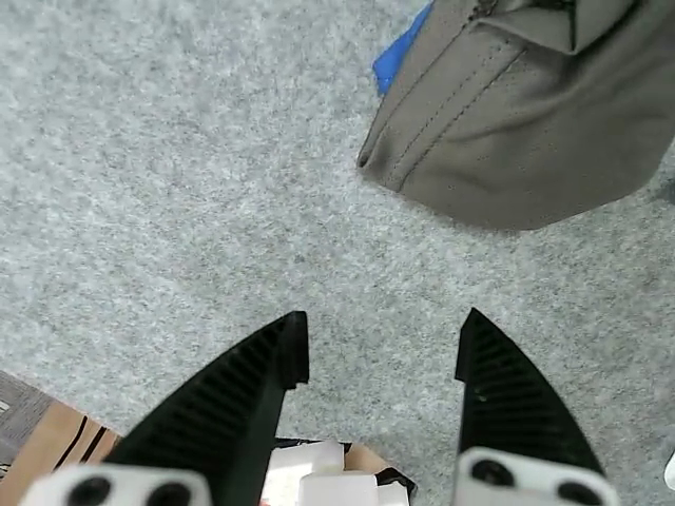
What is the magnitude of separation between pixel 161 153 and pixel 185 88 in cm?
2.7

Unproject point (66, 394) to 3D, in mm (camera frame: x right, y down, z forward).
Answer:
(-134, 77, 252)

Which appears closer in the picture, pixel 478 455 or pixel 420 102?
pixel 478 455

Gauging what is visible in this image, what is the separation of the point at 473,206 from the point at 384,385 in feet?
0.354

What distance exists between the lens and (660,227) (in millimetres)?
200

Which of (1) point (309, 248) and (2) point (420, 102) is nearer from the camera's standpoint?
(2) point (420, 102)

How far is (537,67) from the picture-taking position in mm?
139

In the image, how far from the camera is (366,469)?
0.282 m

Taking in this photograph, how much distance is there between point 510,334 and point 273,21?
0.172m

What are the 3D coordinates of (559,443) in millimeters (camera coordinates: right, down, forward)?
(40, 33, 82)

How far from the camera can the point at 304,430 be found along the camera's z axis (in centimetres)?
26.2

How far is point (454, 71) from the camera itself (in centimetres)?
14.3

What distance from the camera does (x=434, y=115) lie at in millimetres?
157

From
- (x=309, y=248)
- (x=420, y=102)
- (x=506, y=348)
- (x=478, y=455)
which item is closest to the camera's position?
(x=478, y=455)

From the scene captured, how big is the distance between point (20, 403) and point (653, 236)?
137.8 centimetres

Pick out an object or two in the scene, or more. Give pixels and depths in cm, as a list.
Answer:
- blue cloth [389,67]: 16.7 cm
- olive garment [527,115]: 14.8 cm

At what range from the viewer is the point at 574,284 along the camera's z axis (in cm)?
21.5

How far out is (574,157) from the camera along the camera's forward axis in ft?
0.518
